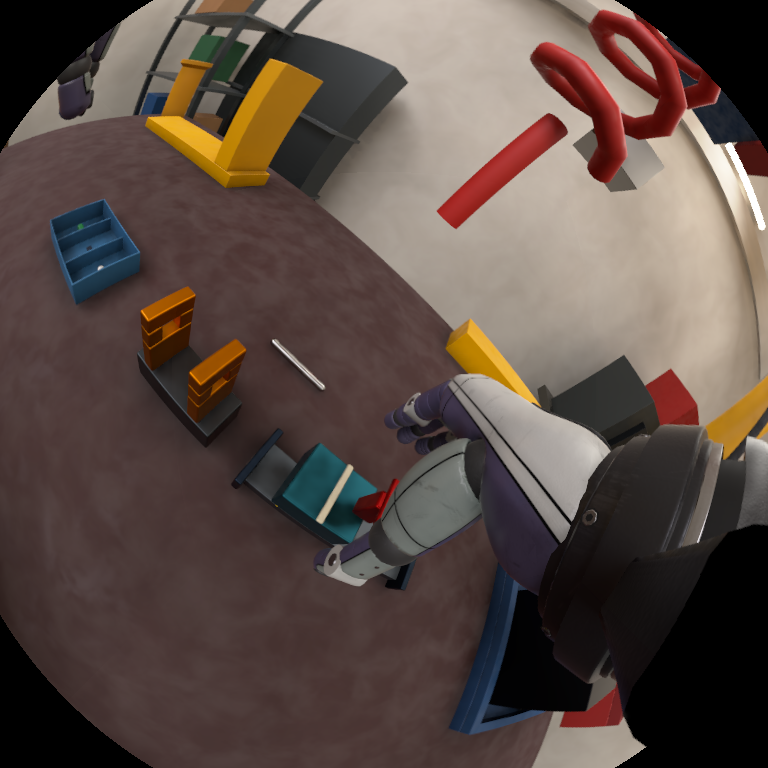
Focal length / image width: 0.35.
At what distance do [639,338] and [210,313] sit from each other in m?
2.41

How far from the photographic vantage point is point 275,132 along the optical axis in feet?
1.25

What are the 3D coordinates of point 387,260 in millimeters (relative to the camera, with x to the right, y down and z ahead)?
(26, -903, 1835)

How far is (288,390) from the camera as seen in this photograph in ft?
1.01

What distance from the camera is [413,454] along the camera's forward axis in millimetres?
385

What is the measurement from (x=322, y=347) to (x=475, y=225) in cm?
162.0

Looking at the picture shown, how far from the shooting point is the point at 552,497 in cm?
4.7

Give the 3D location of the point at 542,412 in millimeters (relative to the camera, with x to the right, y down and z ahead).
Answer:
(50, 9, 75)

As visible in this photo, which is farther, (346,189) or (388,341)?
(346,189)

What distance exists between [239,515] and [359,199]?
201.8 centimetres

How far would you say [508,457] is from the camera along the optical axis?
63 mm

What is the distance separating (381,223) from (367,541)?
1.99 metres

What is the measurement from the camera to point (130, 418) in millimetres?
172

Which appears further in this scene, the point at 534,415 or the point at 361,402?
the point at 361,402

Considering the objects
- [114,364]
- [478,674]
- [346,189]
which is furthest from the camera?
[346,189]

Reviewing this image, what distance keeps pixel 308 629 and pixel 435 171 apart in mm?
2024

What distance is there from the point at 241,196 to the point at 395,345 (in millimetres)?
476

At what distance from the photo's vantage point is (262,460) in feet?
0.76

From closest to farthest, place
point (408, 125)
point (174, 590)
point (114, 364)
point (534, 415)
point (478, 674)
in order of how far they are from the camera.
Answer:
1. point (534, 415)
2. point (174, 590)
3. point (114, 364)
4. point (478, 674)
5. point (408, 125)

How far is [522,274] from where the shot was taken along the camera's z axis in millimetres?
1541

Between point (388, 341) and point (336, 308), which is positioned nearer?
point (336, 308)

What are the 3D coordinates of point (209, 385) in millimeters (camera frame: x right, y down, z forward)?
(-120, 1, 159)

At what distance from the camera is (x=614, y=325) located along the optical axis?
56.04 inches
